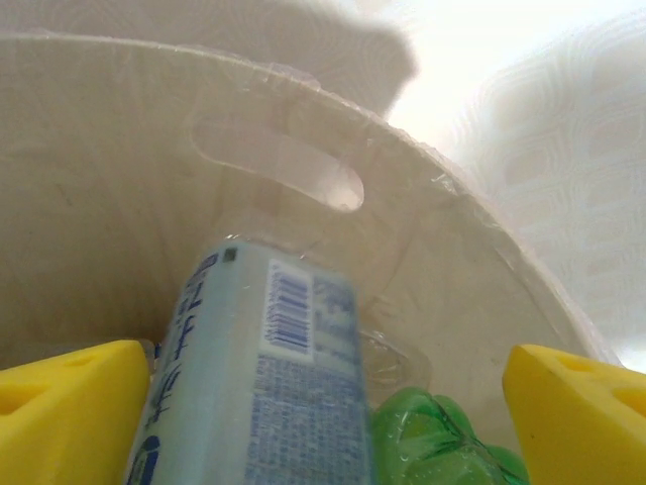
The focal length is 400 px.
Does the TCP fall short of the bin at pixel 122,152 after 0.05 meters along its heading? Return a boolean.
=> true
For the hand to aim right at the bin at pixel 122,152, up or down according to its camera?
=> up
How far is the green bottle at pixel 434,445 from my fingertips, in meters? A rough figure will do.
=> 0.04
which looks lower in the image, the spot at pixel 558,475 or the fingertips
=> the spot at pixel 558,475
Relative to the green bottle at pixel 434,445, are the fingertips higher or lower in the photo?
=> higher
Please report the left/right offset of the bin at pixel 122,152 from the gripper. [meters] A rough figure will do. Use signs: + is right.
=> -0.10
